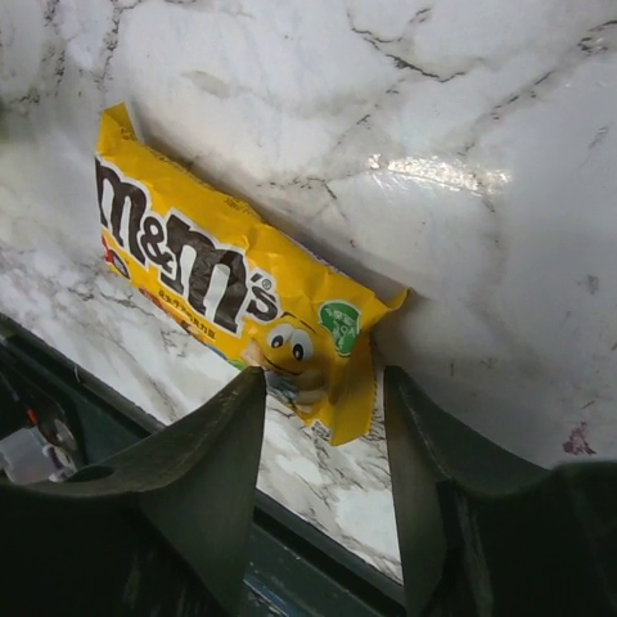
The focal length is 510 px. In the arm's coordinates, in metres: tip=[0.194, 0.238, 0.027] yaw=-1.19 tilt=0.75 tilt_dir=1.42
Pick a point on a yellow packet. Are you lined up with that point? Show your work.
Yellow packet: pixel (239, 283)
Where the gripper would land if it went straight down: (323, 377)
Gap right in the picture ≈ -0.023 m
Gap up in the picture ≈ 0.028 m
Picture right, in the arm's axes = (cos(yaw), sin(yaw)) = (cos(-1.19), sin(-1.19)) = (0.372, -0.928)
Picture up, in the arm's axes = (-sin(yaw), cos(yaw)) = (0.928, 0.372)
Move = gap right × picture right + gap up × picture up = -0.023 × (0.372, -0.928) + 0.028 × (0.928, 0.372) = (0.017, 0.032) m
Goal = tip + move = (0.194, 0.238) + (0.017, 0.032) = (0.211, 0.270) m
Distance to move = √(0.017² + 0.032²) = 0.036 m
Lined up (within 0.02 m)? 0.036 ≥ 0.02, so no
